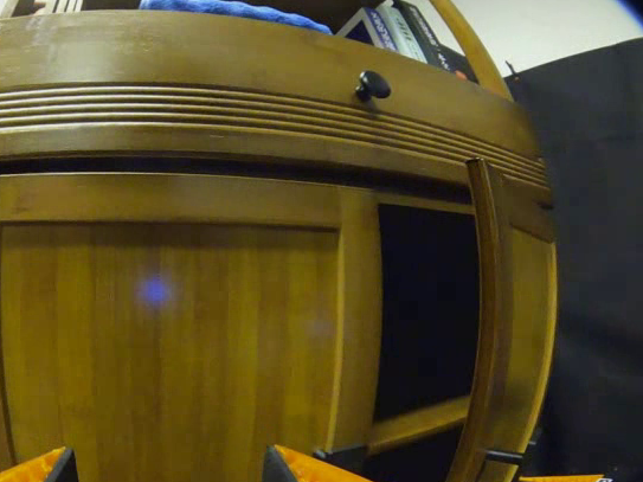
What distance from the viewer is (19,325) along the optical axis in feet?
0.458

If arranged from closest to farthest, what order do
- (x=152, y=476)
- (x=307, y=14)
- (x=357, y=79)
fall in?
(x=152, y=476), (x=357, y=79), (x=307, y=14)

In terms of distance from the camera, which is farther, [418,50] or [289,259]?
[418,50]

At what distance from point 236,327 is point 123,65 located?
20.1 centimetres

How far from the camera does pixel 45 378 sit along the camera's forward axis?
0.470ft

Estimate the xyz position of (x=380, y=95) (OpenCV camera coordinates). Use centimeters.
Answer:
(5.4, -12.2, 26.8)

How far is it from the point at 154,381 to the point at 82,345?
4.6cm

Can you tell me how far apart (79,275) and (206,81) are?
0.162 meters

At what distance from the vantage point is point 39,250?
0.151 meters

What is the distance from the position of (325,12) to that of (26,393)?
0.838m

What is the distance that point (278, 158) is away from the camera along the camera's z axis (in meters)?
0.228

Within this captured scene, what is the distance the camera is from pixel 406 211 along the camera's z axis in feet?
0.942

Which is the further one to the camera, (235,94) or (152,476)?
(235,94)

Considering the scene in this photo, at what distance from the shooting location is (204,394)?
0.624ft

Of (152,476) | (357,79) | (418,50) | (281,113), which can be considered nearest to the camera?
(152,476)

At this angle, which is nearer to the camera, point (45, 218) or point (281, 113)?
point (45, 218)

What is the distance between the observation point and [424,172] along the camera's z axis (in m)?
0.287

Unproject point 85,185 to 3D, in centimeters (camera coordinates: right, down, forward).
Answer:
(-11.8, -3.6, 16.6)

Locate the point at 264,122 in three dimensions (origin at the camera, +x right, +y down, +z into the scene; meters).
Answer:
(-0.031, -0.086, 0.231)

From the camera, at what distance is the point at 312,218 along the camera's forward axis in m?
0.234

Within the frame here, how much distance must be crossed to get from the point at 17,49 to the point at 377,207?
0.278 metres

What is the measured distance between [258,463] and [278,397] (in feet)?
0.177

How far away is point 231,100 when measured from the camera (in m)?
0.226
